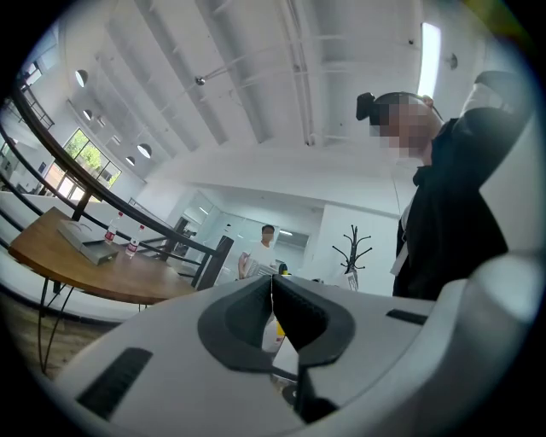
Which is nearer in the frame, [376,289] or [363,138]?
[376,289]

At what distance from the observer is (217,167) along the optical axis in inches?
113.33

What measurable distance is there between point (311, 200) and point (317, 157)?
33.12 inches

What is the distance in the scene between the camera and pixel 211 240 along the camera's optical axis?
4.19m

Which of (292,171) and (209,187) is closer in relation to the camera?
(292,171)

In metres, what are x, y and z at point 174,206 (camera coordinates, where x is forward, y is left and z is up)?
(3.152, 2.744, 0.241)

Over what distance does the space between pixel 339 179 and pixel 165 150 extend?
6005 millimetres

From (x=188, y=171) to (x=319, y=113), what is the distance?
3623 millimetres

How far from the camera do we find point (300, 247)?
3.71 metres

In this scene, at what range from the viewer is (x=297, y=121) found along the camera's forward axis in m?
2.16

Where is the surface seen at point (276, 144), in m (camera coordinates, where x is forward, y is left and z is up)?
(2.560, -0.122, 1.503)

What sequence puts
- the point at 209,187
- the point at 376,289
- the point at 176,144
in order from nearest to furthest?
the point at 376,289 → the point at 209,187 → the point at 176,144

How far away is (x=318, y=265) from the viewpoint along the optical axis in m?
1.38

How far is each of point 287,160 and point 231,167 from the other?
1.24m

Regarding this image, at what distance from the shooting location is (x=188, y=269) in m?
3.53

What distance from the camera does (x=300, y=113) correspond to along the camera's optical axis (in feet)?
5.68

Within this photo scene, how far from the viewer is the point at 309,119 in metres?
1.79

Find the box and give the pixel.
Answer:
[84,248]
